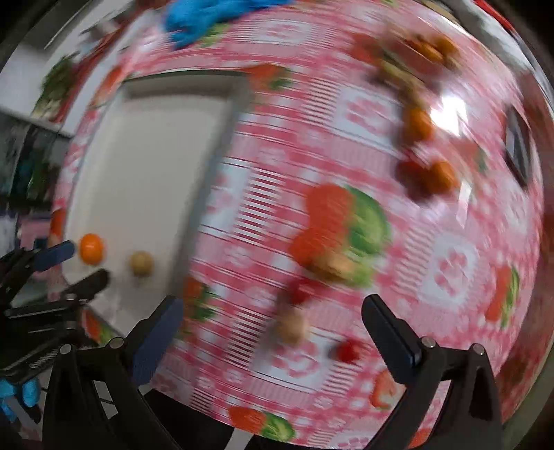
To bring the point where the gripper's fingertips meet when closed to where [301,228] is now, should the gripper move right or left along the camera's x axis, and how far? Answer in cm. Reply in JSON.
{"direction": "right", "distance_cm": 2.4}

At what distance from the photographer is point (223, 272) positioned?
18.9 centimetres

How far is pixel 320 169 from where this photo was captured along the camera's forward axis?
0.18 meters

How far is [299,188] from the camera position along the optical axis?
0.595ft

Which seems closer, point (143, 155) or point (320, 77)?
point (320, 77)

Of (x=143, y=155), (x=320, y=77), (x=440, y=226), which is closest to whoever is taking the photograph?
(x=440, y=226)

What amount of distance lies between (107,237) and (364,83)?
354mm

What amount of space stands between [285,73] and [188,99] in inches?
4.50

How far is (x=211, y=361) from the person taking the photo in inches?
7.49

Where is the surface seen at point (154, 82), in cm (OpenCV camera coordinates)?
(-14.8, -19.4, 18.6)

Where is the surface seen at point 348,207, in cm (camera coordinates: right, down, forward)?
(6.6, -2.4, 17.5)

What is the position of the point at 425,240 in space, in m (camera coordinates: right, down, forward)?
(0.144, 0.004, 0.162)

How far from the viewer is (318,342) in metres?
0.17

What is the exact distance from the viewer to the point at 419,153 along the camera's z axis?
0.538 feet

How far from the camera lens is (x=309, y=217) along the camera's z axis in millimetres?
179

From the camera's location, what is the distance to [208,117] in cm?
19.3

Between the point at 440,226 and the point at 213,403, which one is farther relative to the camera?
the point at 213,403

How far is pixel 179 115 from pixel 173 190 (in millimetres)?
92

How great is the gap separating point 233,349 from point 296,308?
7.8 centimetres

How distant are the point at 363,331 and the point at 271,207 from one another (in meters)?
0.14

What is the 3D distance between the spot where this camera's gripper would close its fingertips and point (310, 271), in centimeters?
5.9

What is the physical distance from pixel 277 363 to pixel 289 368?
0.52 inches

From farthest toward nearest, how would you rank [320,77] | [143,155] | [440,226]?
[143,155] → [320,77] → [440,226]

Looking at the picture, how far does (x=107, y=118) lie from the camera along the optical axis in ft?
0.65

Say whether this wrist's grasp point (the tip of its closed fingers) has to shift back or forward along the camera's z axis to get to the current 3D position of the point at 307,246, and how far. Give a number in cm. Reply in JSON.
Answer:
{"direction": "forward", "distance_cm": 5.0}

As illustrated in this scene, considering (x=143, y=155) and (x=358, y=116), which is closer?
(x=358, y=116)

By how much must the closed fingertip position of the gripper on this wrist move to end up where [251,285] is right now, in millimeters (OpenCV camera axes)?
(-19, 8, 56)
